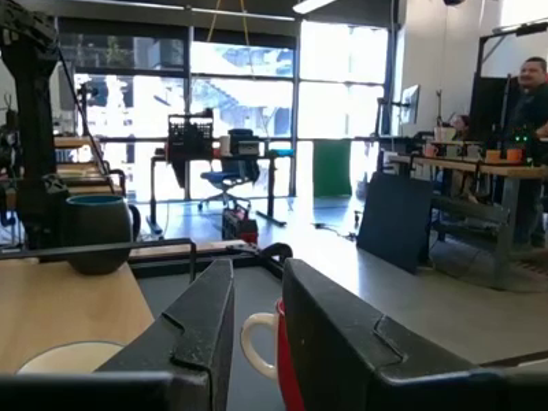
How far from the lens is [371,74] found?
13.690 feet

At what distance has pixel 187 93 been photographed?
3740mm

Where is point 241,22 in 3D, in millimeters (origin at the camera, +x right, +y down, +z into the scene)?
(-283, -1567, 3814)

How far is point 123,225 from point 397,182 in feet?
9.095

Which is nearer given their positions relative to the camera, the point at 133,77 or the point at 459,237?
the point at 459,237

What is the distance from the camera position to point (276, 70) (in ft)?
12.979

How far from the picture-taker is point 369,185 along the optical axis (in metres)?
3.451

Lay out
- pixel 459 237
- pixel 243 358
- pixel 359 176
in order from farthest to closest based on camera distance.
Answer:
pixel 359 176, pixel 459 237, pixel 243 358

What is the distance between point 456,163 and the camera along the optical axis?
281.3 cm

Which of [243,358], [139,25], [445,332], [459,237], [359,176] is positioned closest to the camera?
[243,358]

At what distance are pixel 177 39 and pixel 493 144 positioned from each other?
8.220 ft

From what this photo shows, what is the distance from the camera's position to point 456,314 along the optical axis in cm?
233.8

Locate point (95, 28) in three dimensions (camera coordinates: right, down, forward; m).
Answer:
(-1.456, -1.447, 3.490)

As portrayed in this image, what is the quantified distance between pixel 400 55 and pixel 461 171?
1565mm

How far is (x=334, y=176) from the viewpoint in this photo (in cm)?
402.1

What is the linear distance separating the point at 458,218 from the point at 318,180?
3.912 feet

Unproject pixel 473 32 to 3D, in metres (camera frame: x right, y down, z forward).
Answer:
(1.731, -1.520, 4.105)

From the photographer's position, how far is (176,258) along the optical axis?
0.836 metres

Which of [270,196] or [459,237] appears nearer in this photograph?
[459,237]

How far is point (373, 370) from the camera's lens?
0.206 ft

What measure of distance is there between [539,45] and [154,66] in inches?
121.68

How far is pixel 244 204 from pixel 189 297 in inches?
149.31
